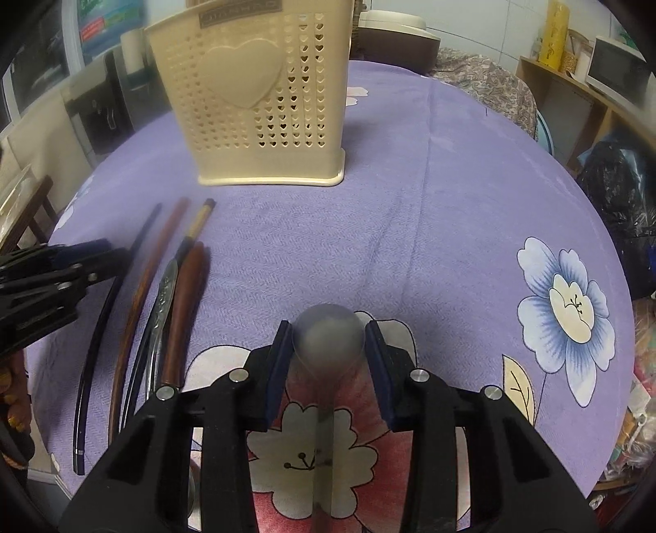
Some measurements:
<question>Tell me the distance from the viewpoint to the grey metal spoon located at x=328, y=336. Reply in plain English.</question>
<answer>In this image, the depth of the grey metal spoon located at x=328, y=336 is roughly 12.0 cm.</answer>
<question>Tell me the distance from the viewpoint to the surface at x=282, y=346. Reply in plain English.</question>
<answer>In this image, the depth of the surface at x=282, y=346 is roughly 9.8 cm.</answer>
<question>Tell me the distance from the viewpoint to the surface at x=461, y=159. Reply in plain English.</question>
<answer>In this image, the depth of the surface at x=461, y=159 is roughly 22.8 cm.</answer>
